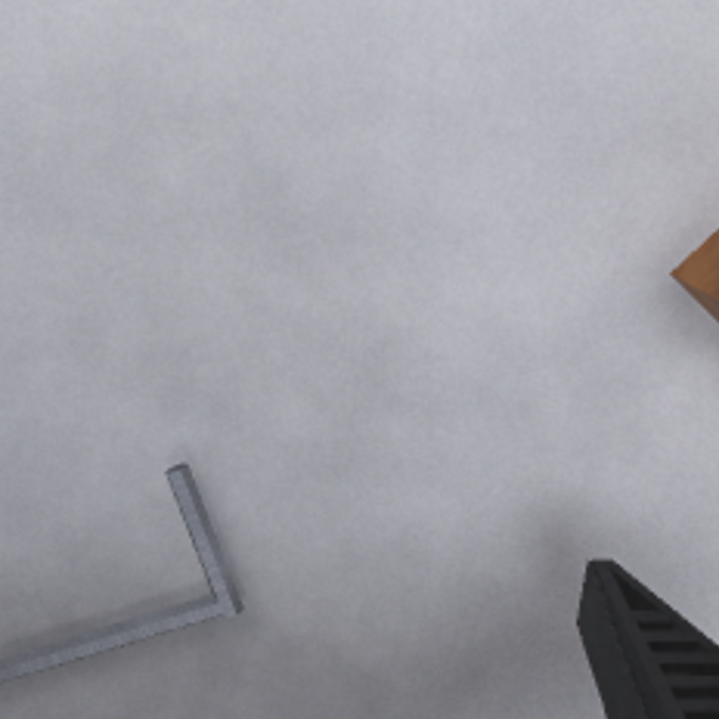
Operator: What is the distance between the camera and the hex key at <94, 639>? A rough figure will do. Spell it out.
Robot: Nineteen centimetres
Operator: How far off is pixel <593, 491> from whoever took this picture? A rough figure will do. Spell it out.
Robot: Nineteen centimetres
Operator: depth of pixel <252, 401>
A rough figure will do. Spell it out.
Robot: Eighteen centimetres
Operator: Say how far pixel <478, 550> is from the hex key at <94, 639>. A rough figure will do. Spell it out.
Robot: Seven centimetres
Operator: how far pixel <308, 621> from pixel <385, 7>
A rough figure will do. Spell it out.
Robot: Eleven centimetres
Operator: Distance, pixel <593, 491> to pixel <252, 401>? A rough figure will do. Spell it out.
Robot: Six centimetres
